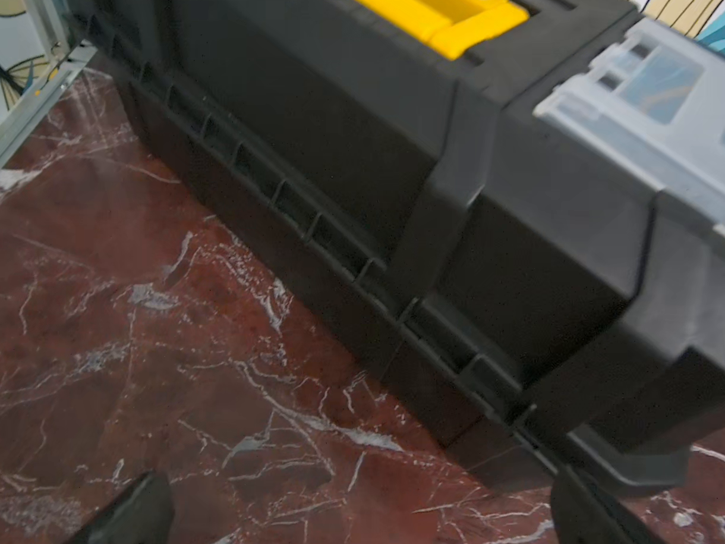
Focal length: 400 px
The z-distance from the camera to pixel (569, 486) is 9cm.
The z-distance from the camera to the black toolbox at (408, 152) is 14cm.
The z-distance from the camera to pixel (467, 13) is 18cm.
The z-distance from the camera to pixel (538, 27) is 17cm.
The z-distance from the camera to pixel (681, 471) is 14cm.
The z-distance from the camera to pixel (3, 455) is 21cm.
